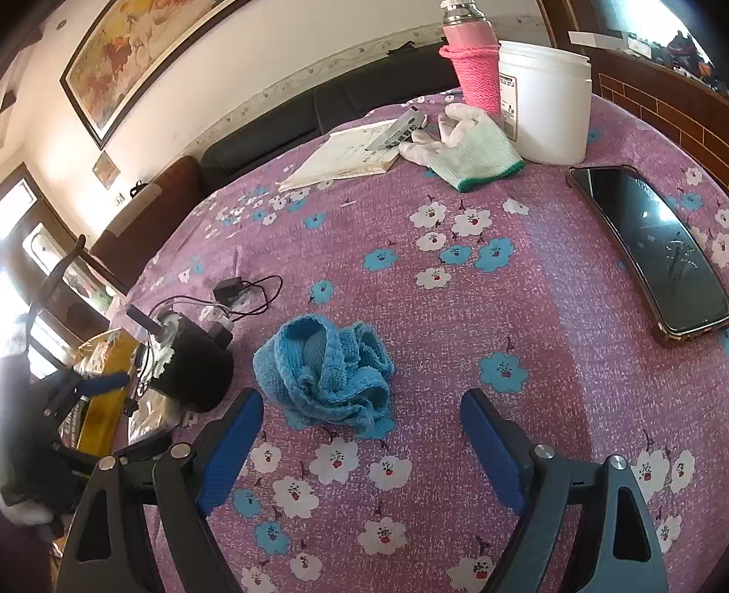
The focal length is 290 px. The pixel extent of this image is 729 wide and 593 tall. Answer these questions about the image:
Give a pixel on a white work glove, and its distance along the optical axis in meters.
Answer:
(465, 144), 0.207 meters

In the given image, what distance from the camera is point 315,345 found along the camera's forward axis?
0.112 m

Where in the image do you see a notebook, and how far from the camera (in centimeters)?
[343, 158], 36.3 centimeters

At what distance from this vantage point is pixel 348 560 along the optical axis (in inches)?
3.24

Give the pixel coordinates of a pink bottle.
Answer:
(474, 64)

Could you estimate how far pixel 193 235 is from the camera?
18.63 inches

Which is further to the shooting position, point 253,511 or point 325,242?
point 325,242

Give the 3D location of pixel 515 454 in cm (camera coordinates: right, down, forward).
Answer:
(4.3, 4.3, 6.4)

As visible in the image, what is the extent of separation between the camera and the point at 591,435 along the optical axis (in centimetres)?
7.8

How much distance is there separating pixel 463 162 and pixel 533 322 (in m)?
0.147

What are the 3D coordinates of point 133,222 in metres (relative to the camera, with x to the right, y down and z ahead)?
(-1.167, -0.397, 1.075)

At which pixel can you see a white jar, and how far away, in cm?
(547, 102), 14.8 cm

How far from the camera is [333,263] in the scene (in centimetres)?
21.6

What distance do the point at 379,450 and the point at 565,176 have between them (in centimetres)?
23.4

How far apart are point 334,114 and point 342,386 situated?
4.531ft

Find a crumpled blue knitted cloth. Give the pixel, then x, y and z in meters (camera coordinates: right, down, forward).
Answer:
(327, 374), at (-0.014, 0.029, 0.104)

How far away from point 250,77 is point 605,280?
178.1 centimetres

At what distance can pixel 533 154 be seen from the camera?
0.619 ft

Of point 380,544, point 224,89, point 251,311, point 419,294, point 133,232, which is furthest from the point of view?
point 224,89

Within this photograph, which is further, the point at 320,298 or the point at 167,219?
the point at 167,219

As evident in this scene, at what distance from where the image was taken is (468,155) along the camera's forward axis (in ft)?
0.670

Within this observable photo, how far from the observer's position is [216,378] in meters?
0.167

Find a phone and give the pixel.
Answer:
(657,252)
